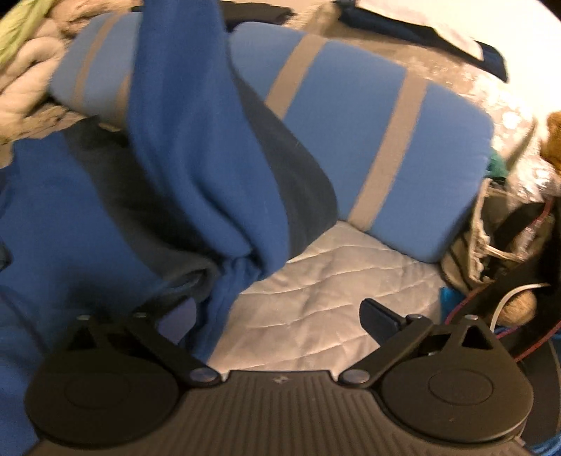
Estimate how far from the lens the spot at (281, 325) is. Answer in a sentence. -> The depth is 258 mm.
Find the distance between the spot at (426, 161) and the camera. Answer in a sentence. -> The spot at (426, 161) sits about 371 mm away.
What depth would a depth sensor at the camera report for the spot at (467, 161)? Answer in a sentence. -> I'd say 352 mm.
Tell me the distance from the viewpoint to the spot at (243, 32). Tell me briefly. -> 409 mm or so.
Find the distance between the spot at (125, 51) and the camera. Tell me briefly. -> Maybe 429 mm.
